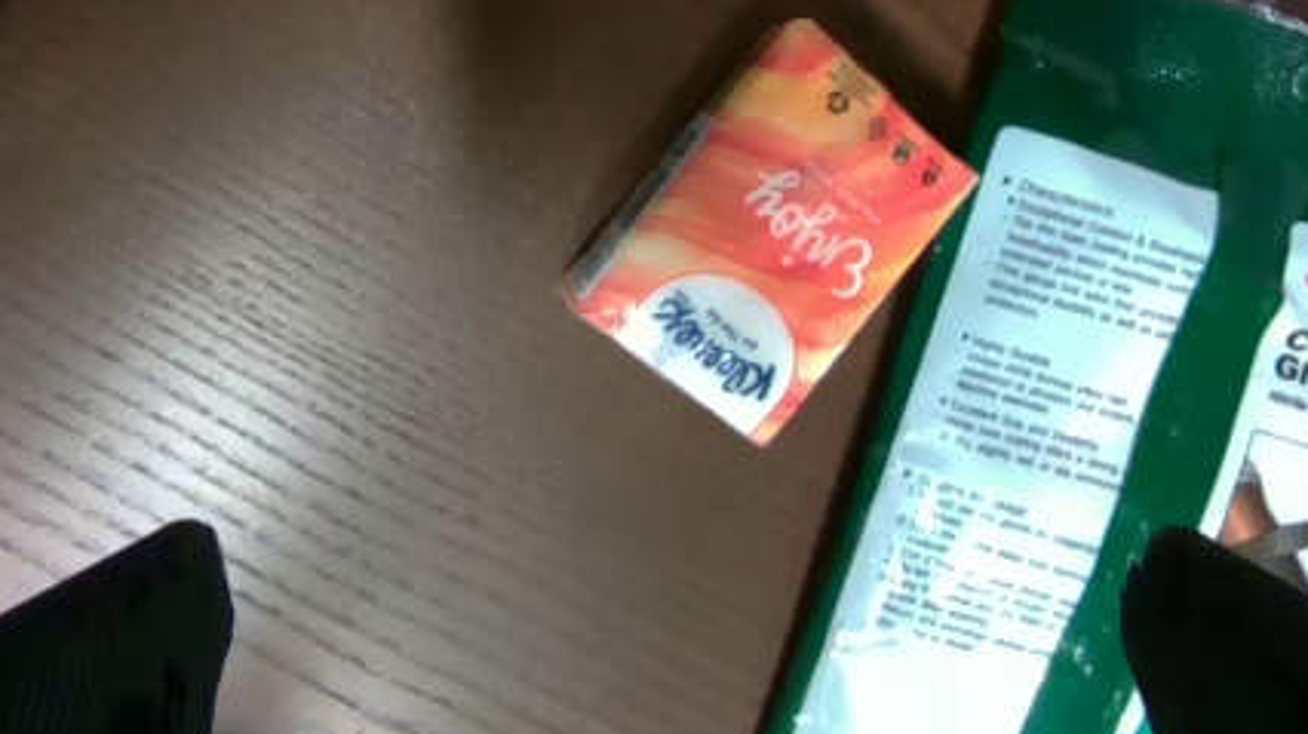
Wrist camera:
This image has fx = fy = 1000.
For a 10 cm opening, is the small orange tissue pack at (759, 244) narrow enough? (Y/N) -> Y.
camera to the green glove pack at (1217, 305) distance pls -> Approx. 22 cm.
